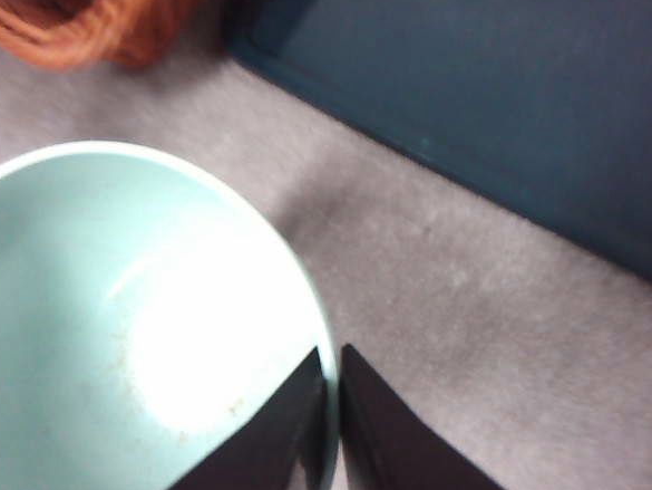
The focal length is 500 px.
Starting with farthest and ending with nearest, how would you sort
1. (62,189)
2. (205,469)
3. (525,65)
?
(525,65), (62,189), (205,469)

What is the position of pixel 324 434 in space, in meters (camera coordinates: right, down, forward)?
(0.000, 0.040, 0.106)

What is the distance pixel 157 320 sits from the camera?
6.52 inches

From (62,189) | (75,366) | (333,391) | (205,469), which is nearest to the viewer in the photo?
(205,469)

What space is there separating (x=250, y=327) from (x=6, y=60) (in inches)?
9.77

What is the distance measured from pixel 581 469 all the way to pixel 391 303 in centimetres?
9.7

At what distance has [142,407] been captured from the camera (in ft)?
0.543

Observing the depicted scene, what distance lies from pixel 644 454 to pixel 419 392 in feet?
0.287

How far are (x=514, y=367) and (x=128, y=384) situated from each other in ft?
0.487

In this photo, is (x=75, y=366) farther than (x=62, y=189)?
Yes

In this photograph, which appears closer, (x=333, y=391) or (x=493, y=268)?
(x=333, y=391)

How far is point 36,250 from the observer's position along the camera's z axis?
14.4 centimetres

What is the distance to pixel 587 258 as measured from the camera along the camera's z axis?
21.1 centimetres

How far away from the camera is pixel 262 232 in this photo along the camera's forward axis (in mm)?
104

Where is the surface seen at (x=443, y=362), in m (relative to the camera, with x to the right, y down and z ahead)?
(0.050, 0.050, 0.214)

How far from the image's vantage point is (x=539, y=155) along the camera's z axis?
220mm

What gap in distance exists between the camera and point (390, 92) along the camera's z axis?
240mm

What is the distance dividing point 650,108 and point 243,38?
194mm

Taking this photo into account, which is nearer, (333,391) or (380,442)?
(380,442)

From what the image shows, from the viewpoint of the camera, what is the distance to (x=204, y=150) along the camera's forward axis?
10.06 inches

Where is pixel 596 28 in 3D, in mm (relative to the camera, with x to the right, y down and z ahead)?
(123, -98, 227)

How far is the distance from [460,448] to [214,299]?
0.120 meters

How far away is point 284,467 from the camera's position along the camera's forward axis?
73 millimetres
